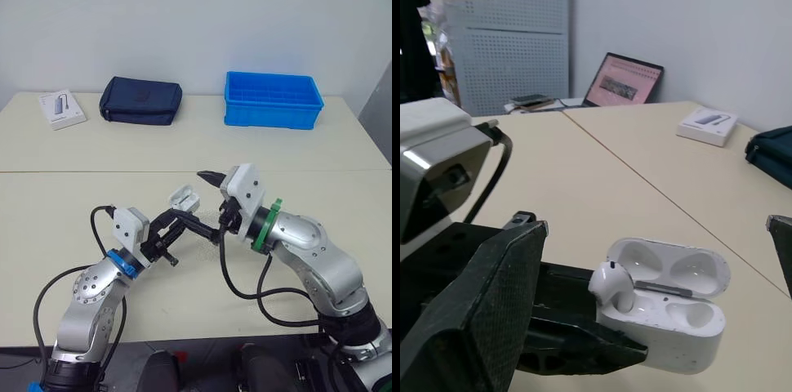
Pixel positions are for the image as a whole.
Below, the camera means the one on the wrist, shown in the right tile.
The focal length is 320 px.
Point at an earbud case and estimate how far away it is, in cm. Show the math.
Pixel: (662, 307)
Endpoints: (592, 294), (725, 316)
Span in pixels = √((725 - 592)² + (316 - 294)²) = 135 px
Physical span ≈ 5.1 cm
Depth = focal length × physical span / span in pixels = 320 × 5.1 / 135 = 12.1 cm
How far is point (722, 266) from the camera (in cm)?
12.6
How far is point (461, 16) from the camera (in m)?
1.057
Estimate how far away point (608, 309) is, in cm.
11.7
